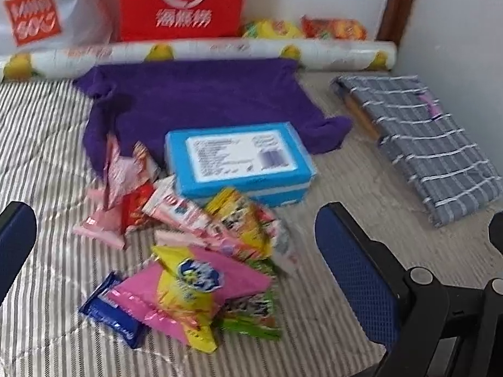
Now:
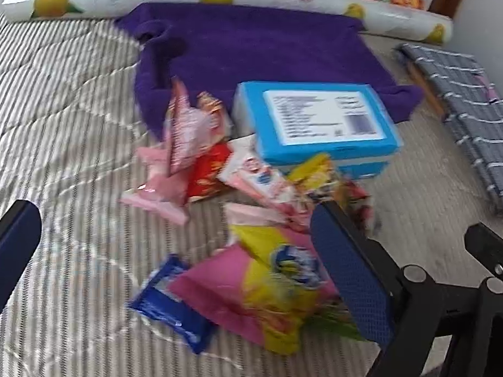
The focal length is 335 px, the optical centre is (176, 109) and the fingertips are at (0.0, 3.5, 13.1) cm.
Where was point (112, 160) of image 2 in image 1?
[68, 201]
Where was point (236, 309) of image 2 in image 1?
[160, 312]
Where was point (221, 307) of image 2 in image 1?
[150, 311]
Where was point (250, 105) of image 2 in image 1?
[172, 151]
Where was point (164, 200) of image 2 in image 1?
[104, 230]
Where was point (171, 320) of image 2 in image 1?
[112, 322]
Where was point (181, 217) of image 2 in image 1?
[120, 243]
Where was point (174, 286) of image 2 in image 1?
[113, 295]
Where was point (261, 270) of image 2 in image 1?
[169, 279]
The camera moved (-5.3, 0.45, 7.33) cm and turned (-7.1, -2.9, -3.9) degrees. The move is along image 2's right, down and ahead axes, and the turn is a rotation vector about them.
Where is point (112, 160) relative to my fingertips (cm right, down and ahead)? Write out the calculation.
In image 1: (68, 201)
Lens distortion: too large to triangulate
Depth: about 31.4 cm
Right of the camera: about -6.1 cm
Down from the camera: about 4.9 cm
From the fingertips = (right, down, depth) - fingertips = (-6.1, 4.9, 31.4) - (0.0, 3.5, 13.1) = (-6.1, 1.4, 18.3) cm
Between the fingers? no
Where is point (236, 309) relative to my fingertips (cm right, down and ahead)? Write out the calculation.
In image 1: (160, 312)
Lens distortion: too large to triangulate
Depth: about 19.8 cm
Right of the camera: about 4.1 cm
Down from the camera: about 13.8 cm
From the fingertips = (right, down, depth) - fingertips = (4.1, 13.8, 19.8) - (0.0, 3.5, 13.1) = (4.1, 10.3, 6.7) cm
Between the fingers? no
